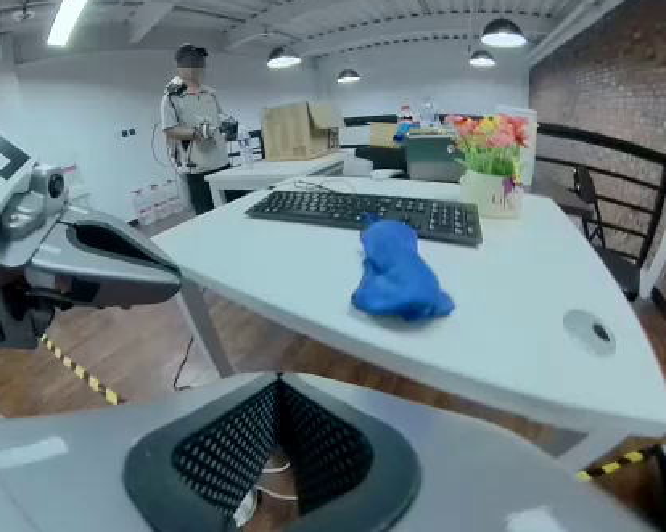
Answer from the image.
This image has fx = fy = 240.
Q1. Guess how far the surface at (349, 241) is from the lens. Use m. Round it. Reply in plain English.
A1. The range from the camera to the surface at (349, 241) is 0.35 meters.

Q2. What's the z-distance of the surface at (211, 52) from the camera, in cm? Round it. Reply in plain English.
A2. The z-distance from the camera to the surface at (211, 52) is 282 centimeters.

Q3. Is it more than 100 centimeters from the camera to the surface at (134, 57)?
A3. yes

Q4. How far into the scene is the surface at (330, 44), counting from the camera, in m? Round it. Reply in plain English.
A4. From the lens, the surface at (330, 44) is about 3.89 meters away.

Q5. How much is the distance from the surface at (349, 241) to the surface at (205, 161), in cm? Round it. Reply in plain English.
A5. Taking depth into account, the surface at (349, 241) and the surface at (205, 161) are 128 centimeters apart.

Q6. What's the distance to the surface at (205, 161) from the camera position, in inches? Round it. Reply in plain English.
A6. The range from the camera to the surface at (205, 161) is 48 inches.

